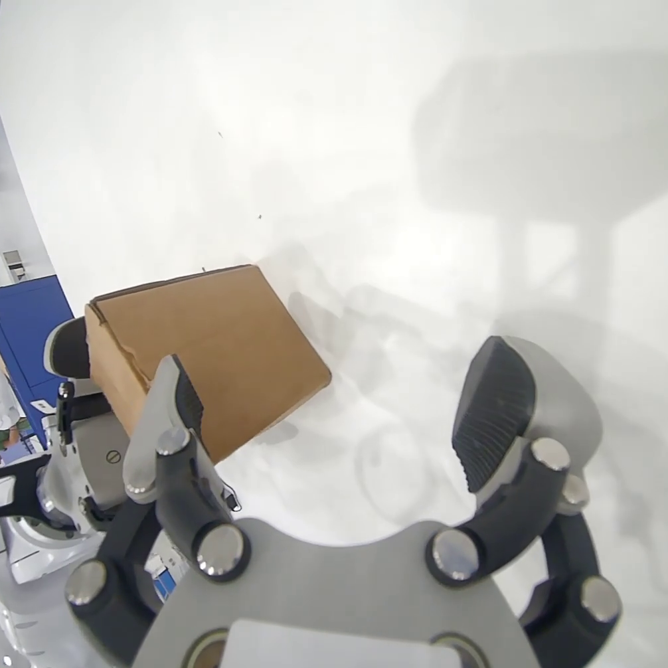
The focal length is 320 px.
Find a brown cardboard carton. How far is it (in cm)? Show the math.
Location: (248, 361)
Edge pixels: (148, 284), (252, 437)
Apparent span = sqrt((252 - 148)**2 + (437 - 284)**2) = 185 px
True span ~ 7.8 cm
Depth = focal length * true span / apparent span = 320 * 7.8 / 185 = 13.5 cm
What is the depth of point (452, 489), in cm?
14.8
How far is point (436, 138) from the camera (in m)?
0.101
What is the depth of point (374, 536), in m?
0.200
